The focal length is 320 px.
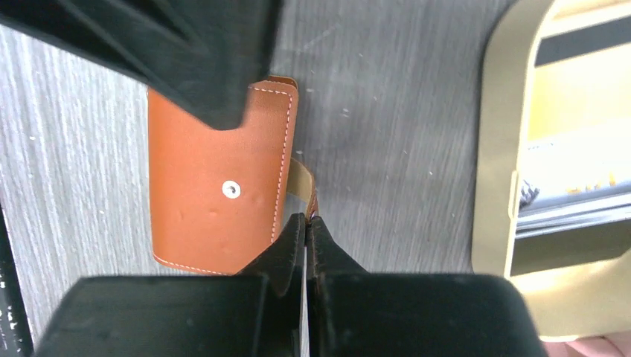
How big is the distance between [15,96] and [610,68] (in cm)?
30.4

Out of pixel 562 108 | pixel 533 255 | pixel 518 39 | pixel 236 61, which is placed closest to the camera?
pixel 236 61

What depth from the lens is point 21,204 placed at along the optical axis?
188 mm

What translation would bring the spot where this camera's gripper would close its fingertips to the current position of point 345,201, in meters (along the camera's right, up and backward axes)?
(0.023, 0.006, -0.045)

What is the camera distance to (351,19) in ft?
0.524

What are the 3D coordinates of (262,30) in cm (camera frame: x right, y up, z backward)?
(-1.0, 3.1, -6.5)

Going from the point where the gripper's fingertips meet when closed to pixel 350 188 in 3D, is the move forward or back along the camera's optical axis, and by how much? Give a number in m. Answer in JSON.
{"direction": "forward", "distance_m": 0.042}

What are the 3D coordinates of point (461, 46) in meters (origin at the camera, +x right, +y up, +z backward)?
(0.078, 0.070, -0.165)

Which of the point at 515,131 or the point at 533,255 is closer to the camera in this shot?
the point at 515,131

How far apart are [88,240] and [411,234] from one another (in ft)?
0.659

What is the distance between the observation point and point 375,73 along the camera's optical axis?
16.9cm

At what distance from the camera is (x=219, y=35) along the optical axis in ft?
0.209

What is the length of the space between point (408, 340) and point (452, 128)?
0.564 feet

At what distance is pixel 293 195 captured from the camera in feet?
0.621

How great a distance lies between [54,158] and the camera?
0.179 metres

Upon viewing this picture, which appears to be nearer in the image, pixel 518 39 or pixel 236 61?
pixel 236 61

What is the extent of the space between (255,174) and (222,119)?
0.063 meters

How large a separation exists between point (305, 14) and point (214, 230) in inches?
4.64

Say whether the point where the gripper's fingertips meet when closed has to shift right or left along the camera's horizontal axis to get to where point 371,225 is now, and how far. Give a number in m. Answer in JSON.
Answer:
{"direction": "right", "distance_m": 0.040}

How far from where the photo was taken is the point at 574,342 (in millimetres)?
191

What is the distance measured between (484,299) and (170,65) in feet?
0.253

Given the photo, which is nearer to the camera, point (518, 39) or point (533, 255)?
point (518, 39)

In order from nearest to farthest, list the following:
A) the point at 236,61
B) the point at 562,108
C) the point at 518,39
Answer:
1. the point at 236,61
2. the point at 518,39
3. the point at 562,108

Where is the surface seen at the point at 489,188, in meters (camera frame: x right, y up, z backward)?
(0.094, -0.003, -0.170)

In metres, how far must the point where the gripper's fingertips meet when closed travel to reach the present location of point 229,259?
0.051

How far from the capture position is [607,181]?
0.583 ft

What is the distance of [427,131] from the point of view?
0.181 metres
